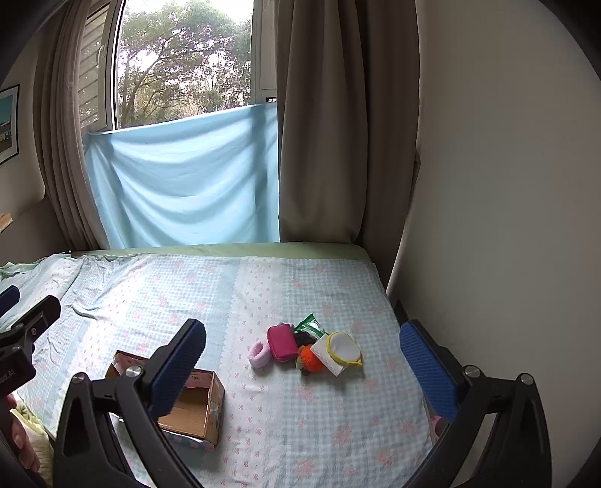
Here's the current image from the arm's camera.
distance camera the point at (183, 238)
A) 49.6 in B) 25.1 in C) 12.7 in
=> A
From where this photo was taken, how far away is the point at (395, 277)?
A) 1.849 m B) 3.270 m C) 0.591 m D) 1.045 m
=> D
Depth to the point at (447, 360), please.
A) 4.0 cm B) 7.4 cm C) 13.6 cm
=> B
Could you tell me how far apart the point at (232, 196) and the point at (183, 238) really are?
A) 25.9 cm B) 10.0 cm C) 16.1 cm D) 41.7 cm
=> D
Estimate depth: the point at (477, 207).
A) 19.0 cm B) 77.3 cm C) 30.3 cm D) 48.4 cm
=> D
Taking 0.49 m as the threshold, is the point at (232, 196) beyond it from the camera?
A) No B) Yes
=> B
